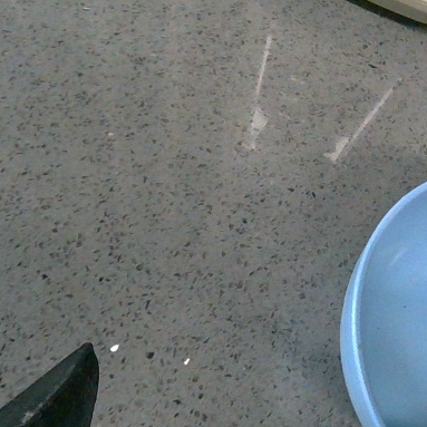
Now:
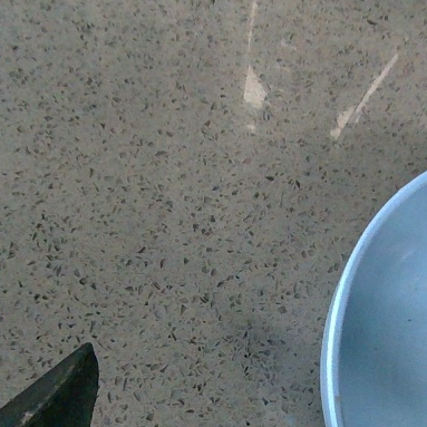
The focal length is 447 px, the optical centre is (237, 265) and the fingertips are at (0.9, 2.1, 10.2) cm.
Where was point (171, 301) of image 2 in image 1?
[211, 286]
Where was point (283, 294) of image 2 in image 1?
[303, 283]
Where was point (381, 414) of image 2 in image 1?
[384, 379]
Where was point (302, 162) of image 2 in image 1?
[317, 177]
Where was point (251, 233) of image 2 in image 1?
[276, 233]
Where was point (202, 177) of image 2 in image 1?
[236, 186]
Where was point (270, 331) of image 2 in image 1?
[292, 313]
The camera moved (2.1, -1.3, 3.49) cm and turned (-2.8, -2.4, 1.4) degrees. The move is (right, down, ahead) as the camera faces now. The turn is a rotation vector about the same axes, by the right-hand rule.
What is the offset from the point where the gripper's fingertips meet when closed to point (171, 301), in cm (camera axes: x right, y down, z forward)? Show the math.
Match in image 1: (211, 286)
Lens distortion: small
With the camera's turn undone = (211, 286) rotated by (2.8, 2.4, -1.4) degrees = (230, 265)
Shift in x = 230 - 171 = 59 px
Pixels from centre = 230 - 237 = -7 px
Depth = (focal length × move right - pixels from centre × move ahead) / shift = (447 × 2.1 - (-7) × 3.49) / 59 = (938.7 - (-24.43)) / 59 = 963.13 / 59 = 16.3 cm
Right of the camera = (x - centre x) × depth / focal length = (171 - 237) × 16.3 / 447 = -2.4 cm
Down from the camera = (y - centre y) × depth / focal length = (301 - 265) × 16.3 / 447 = 1.3 cm
From the fingertips = (right, down, depth) - fingertips = (-2.4, 1.3, 16.3) - (0.9, 2.1, 10.2) = (-3.3, -0.8, 6.1) cm
Would closing now pinch that exact spot? no
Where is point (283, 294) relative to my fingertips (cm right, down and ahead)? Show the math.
Match in image 1: (303, 283)
Lens distortion: small
With the camera's turn undone = (303, 283) rotated by (2.8, 2.4, -1.4) degrees = (322, 259)
Shift in x = 322 - 283 = 39 px
Pixels from centre = 322 - 237 = 85 px
Depth = (focal length × move right - pixels from centre × move ahead) / shift = (447 × 2.1 - 85 × 3.49) / 39 = (938.7 - 296.65) / 39 = 642.05 / 39 = 16.5 cm
Right of the camera = (x - centre x) × depth / focal length = (283 - 237) × 16.5 / 447 = 1.7 cm
Down from the camera = (y - centre y) × depth / focal length = (294 - 265) × 16.5 / 447 = 1.1 cm
From the fingertips = (right, down, depth) - fingertips = (1.7, 1.1, 16.5) - (0.9, 2.1, 10.2) = (0.8, -1.0, 6.3) cm
Would closing now pinch that exact spot? no
